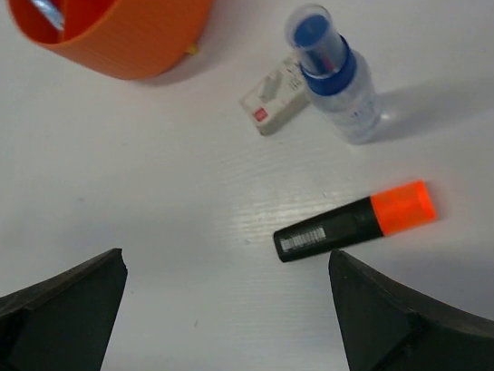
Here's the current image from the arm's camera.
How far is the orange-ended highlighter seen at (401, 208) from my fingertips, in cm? The distance separating the orange-ended highlighter from the fingertips is 12.4 centimeters.
